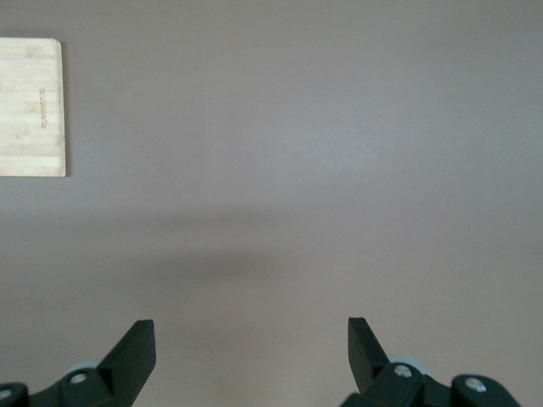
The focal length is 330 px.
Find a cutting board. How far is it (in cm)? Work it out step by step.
Pixel: (32, 150)
Endpoints: (33, 38), (33, 175)
Size in the image = 175 - 38 = 137 px
Physical size ≈ 23.8 cm
Depth = focal length · physical size / size in the image = 330 · 23.8 / 137 = 57.3 cm
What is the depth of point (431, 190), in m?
0.59
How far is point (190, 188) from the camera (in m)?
0.60
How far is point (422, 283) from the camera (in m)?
0.60
